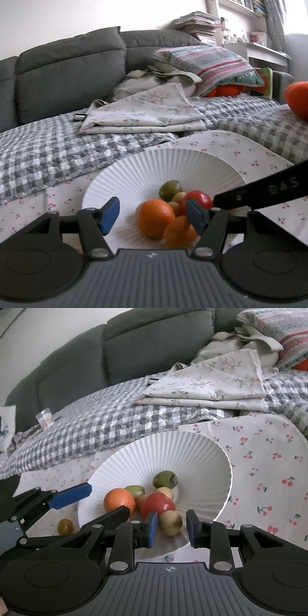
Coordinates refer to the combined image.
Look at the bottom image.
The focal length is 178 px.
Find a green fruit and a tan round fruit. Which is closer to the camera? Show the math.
Green fruit: pixel (165, 480), depth ≈ 23.9 cm
Tan round fruit: pixel (170, 522), depth ≈ 16.4 cm
Compare the depths: 16.4 < 23.9
Closer to the camera: tan round fruit
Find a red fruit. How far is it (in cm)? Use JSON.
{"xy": [158, 505], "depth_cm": 18.9}
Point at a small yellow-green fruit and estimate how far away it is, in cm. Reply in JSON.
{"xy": [65, 526], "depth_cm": 24.1}
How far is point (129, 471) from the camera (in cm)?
29.0
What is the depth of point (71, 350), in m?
0.764
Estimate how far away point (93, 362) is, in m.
0.776
